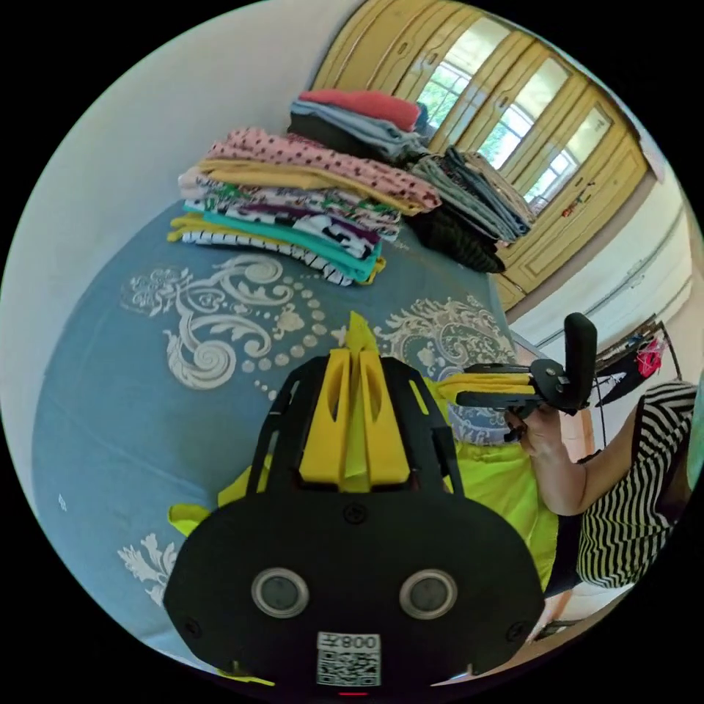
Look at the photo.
Work out how far the surface at (x=335, y=339) is from the camera's viewpoint. Answer: 11.9 in
Is the surface at (x=254, y=427) farther from the camera than the surface at (x=298, y=357)? (Y/N) Answer: N
The surface at (x=489, y=500) is how far from the camera? Answer: 10.3 in
